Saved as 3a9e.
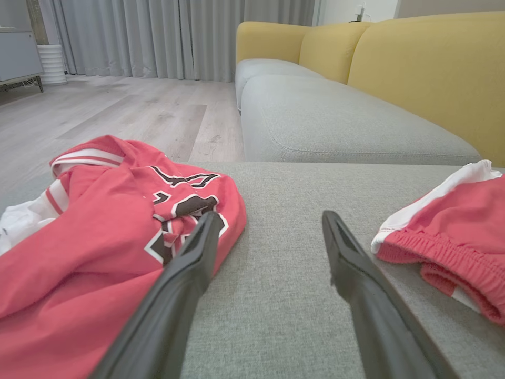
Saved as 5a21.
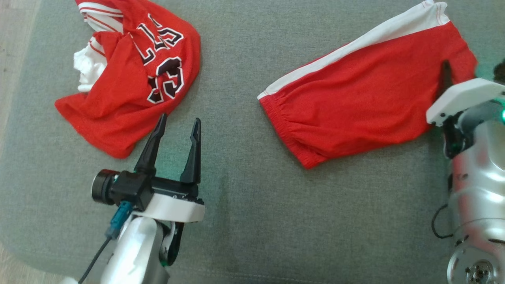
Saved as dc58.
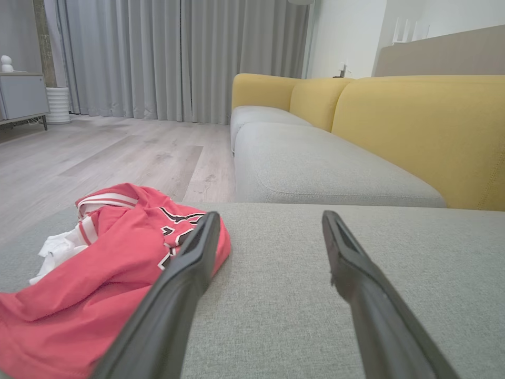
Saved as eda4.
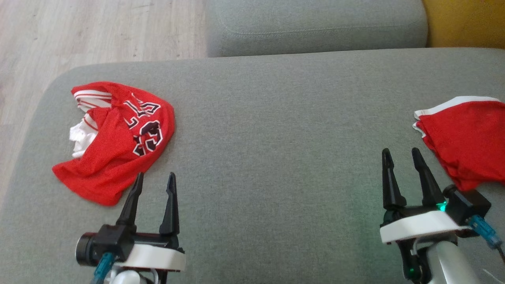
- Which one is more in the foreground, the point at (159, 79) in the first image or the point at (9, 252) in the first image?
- the point at (9, 252) in the first image
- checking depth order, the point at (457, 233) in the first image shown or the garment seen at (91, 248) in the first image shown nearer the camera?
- the garment seen at (91, 248) in the first image shown
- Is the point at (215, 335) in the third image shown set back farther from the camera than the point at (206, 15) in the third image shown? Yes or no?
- no
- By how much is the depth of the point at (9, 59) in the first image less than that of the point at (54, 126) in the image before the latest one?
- 69.9 cm
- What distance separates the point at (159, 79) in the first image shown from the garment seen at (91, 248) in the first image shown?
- 350.4 cm
